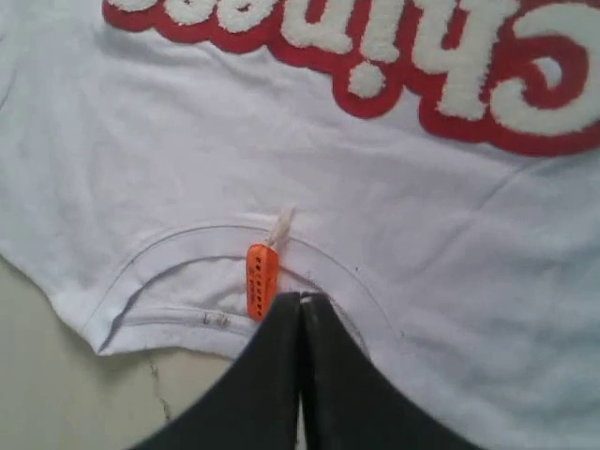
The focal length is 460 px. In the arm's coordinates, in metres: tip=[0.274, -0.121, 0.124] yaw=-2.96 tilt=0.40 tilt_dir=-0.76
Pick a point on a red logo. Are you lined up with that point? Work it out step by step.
Red logo: pixel (502, 72)
Spot straight below the gripper: (362, 252)
Gap right in the image ≈ 0.070 m
Gap up in the image ≈ 0.094 m
Image right, in the arm's axes = (cos(yaw), sin(yaw)) = (cos(-2.96), sin(-2.96)) = (-0.984, -0.181)
Image up, in the arm's axes = (-sin(yaw), cos(yaw)) = (0.181, -0.984)
Move = gap right * image right + gap up * image up = 0.070 * (-0.984, -0.181) + 0.094 * (0.181, -0.984) = (-0.052, -0.105) m
New position = tip + move = (0.274, -0.121) + (-0.052, -0.105) = (0.222, -0.226) m
Length of the move = sqrt((-0.052)^2 + (-0.105)^2) = 0.117 m
Lined up (within 0.02 m)? 0.117 >= 0.02, so no
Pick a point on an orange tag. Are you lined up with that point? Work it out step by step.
Orange tag: pixel (261, 260)
Spot straight below the gripper: (362, 252)
Gap right in the image ≈ -0.053 m
Gap up in the image ≈ -0.004 m
Image right, in the arm's axes = (cos(yaw), sin(yaw)) = (cos(-2.96), sin(-2.96)) = (-0.984, -0.181)
Image up, in the arm's axes = (-sin(yaw), cos(yaw)) = (0.181, -0.984)
Move = gap right * image right + gap up * image up = -0.053 * (-0.984, -0.181) + (-0.004) * (0.181, -0.984) = (0.051, 0.014) m
New position = tip + move = (0.274, -0.121) + (0.051, 0.014) = (0.325, -0.107) m
Length of the move = sqrt(0.051^2 + 0.014^2) = 0.053 m
Lined up (within 0.02 m)? 0.053 >= 0.02, so no
